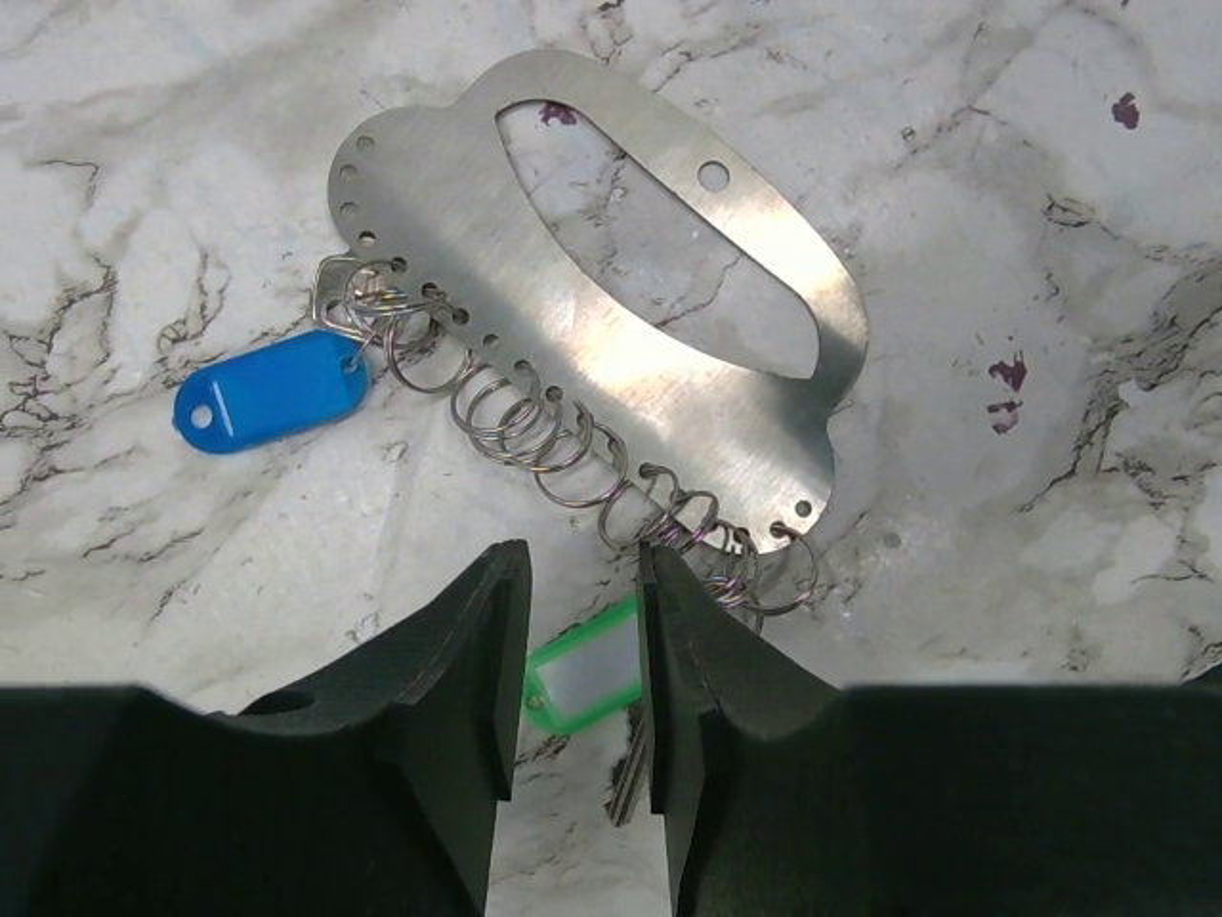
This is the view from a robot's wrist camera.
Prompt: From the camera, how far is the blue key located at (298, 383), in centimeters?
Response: Approximately 18.2 cm

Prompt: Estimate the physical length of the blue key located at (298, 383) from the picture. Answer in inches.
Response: Approximately 1.9 in

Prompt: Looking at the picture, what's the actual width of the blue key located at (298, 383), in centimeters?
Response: Approximately 2.2 cm

